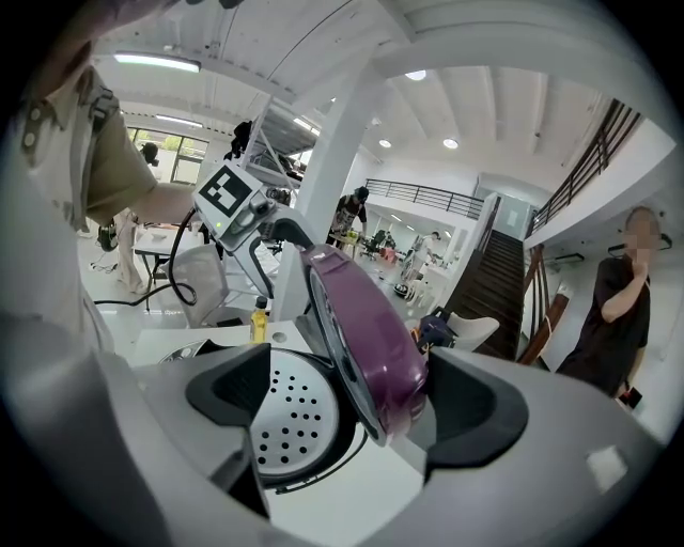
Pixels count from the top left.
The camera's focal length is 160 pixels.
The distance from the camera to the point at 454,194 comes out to 4.74 meters.
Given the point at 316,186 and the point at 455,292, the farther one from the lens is the point at 455,292.
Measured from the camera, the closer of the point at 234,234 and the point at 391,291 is the point at 234,234.
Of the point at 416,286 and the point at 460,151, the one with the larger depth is the point at 460,151.
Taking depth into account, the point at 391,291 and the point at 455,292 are 1.35 meters apart.
